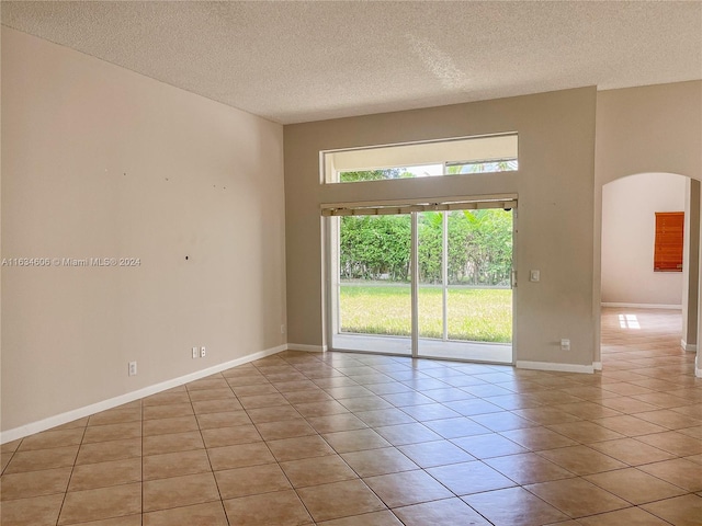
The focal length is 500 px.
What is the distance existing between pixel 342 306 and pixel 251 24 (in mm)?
3999

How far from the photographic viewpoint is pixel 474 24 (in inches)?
146

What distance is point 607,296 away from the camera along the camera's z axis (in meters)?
11.4

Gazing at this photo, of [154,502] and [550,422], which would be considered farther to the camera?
[550,422]

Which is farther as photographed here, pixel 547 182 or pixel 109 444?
pixel 547 182

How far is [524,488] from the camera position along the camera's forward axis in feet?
9.39

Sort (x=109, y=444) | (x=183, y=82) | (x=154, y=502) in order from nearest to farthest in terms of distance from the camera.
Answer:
(x=154, y=502) < (x=109, y=444) < (x=183, y=82)

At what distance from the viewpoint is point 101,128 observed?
4332 mm

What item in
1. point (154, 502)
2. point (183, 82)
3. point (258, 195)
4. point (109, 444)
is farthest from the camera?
point (258, 195)

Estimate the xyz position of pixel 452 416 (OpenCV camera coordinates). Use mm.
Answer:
(836, 1270, 4094)

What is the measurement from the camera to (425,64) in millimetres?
4535

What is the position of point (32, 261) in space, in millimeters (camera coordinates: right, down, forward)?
(-2435, -13, 3795)

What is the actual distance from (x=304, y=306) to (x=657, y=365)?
14.4 ft

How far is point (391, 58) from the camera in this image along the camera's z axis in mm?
4379

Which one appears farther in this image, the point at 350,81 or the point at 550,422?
the point at 350,81

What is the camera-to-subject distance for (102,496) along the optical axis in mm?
2820

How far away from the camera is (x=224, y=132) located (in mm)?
5785

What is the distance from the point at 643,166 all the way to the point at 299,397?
444cm

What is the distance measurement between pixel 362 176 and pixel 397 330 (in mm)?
2074

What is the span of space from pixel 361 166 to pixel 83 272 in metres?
3.63

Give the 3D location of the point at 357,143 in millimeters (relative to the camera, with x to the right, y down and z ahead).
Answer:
(78, -1560, 6449)

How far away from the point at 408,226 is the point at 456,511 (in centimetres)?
414

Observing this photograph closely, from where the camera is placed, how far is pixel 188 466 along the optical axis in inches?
127
